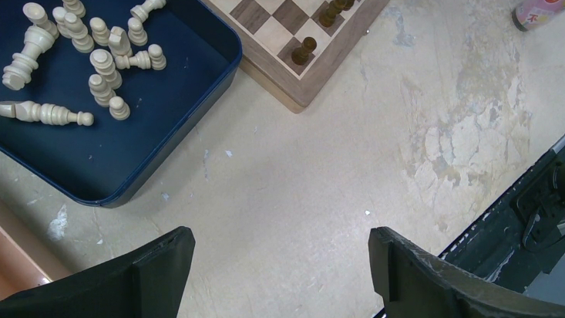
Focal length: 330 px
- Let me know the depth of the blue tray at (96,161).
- About 0.284 m from the camera.
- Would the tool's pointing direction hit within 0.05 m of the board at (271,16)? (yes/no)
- yes
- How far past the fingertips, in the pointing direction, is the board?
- About 0.262 m, forward only.
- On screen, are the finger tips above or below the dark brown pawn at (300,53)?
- In the 2D image, the finger tips are below the dark brown pawn at (300,53).
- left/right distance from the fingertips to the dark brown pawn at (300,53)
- From here, 0.007 m to the right.
